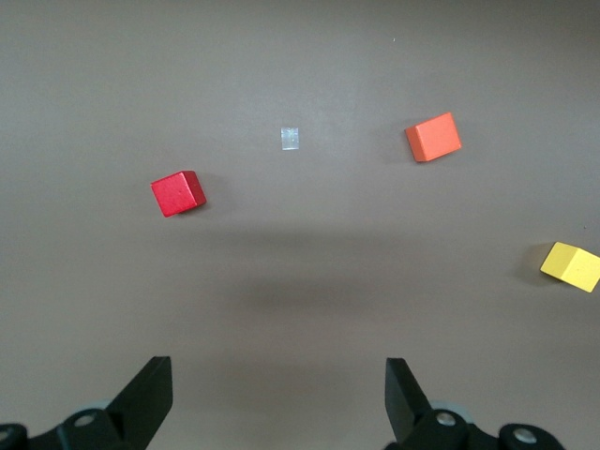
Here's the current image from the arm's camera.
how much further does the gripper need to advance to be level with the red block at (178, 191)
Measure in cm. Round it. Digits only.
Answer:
33
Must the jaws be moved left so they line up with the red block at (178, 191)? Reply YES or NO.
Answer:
YES.
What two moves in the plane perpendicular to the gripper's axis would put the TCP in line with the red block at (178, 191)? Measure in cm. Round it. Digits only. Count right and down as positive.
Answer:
(-16, -8)
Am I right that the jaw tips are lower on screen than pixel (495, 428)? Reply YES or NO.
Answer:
NO.
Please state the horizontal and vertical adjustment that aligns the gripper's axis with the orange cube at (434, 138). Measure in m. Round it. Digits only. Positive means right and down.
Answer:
(0.18, -0.15)
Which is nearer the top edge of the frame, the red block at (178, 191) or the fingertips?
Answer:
The red block at (178, 191).
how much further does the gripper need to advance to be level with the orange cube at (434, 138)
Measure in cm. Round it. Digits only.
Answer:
32
